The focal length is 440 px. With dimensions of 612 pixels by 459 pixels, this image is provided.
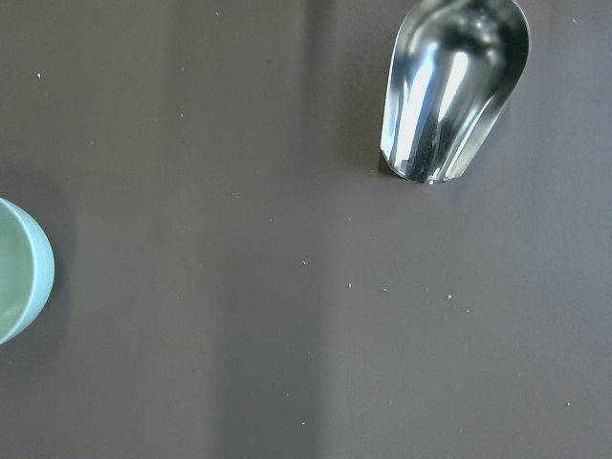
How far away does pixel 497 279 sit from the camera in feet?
1.16

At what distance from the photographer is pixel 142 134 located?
1.294ft

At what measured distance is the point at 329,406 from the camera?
365 mm

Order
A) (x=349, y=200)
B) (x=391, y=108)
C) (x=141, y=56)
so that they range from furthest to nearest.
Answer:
(x=141, y=56) > (x=349, y=200) > (x=391, y=108)

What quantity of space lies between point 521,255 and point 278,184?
0.20 metres

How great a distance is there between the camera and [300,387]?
0.37 m

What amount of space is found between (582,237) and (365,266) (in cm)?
17.0

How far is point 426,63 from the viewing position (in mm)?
345

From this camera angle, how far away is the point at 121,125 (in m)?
0.40

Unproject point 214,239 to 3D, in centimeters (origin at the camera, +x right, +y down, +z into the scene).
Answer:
(-8.0, 1.0, 38.3)

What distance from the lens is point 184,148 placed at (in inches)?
15.32

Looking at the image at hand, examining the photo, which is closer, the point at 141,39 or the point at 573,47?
the point at 573,47

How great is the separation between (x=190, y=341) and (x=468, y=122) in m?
0.29

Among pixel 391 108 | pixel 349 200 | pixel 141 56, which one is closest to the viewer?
pixel 391 108

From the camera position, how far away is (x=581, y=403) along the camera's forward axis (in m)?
0.34

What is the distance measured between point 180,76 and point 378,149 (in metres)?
0.19

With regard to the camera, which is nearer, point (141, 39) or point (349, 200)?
point (349, 200)

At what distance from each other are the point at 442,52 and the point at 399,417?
0.29 meters

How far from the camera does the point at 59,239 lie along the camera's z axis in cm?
40.1

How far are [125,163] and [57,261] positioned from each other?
0.357 feet

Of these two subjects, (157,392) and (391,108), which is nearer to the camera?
(391,108)

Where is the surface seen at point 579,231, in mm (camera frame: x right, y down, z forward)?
(213, 3, 346)

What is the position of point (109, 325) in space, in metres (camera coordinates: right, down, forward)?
(-0.175, 0.086, 0.392)
